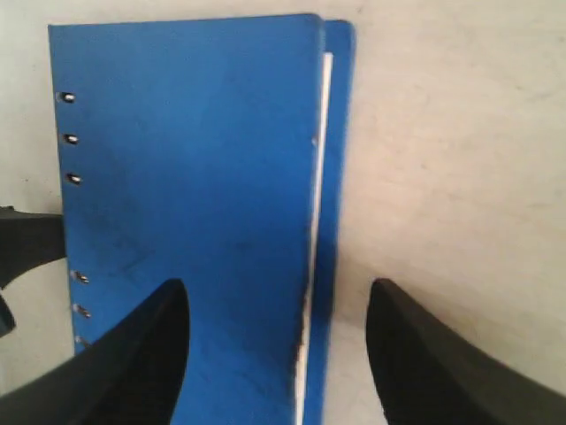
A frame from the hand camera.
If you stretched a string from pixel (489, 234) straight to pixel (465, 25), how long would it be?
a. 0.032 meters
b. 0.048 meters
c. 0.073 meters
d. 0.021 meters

b

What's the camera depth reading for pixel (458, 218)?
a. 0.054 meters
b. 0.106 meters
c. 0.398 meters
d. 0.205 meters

b

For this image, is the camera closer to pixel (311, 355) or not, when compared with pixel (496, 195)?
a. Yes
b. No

b

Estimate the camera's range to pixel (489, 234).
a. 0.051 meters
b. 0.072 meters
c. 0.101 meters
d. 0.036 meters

c

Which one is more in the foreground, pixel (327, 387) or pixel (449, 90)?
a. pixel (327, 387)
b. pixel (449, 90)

b

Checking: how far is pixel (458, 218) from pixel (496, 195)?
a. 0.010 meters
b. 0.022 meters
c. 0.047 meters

a

